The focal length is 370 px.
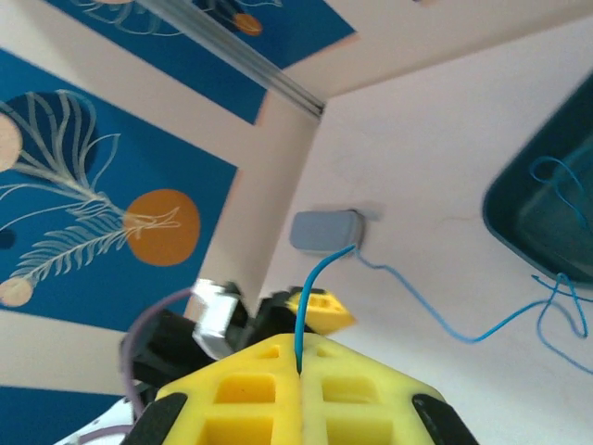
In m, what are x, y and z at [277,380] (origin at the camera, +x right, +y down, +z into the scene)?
(-0.003, 0.030, 0.069)

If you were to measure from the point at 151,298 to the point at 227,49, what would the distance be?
0.560 metres

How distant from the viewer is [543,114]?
0.468 m

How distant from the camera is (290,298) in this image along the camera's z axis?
35.6 centimetres

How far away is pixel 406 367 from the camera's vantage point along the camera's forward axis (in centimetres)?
49.0

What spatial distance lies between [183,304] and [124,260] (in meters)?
0.158

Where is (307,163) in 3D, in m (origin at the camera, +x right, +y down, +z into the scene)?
(0.030, -0.140, 0.869)

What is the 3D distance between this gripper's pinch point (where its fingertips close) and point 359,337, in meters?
0.508

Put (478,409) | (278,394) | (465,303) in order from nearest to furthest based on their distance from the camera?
(278,394) < (478,409) < (465,303)

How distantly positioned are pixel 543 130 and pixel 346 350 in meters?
0.427

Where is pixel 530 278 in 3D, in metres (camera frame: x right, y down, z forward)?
(0.269, 0.064, 0.412)

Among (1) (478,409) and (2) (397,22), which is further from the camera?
(2) (397,22)

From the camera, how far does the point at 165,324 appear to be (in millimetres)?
347

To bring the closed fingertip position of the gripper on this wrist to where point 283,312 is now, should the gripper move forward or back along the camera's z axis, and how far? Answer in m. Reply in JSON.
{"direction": "forward", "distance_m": 0.264}

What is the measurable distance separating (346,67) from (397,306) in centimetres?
50.6

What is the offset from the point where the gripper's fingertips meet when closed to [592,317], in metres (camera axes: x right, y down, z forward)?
(0.294, 0.060, 0.263)

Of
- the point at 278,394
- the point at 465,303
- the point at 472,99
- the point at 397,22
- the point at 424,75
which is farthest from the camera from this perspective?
the point at 424,75

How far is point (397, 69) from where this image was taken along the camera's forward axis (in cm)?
71.4

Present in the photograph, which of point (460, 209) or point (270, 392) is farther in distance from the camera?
point (460, 209)

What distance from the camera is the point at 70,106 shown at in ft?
2.144

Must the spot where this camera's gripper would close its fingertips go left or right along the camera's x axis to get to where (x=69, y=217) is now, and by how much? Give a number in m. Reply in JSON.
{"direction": "left", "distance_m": 0.415}

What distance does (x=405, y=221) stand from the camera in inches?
22.84

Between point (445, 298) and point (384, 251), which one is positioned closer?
point (445, 298)

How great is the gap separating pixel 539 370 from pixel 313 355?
407mm

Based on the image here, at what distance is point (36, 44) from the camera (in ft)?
2.037

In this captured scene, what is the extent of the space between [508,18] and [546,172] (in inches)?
10.16

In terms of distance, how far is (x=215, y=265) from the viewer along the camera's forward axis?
0.828 m
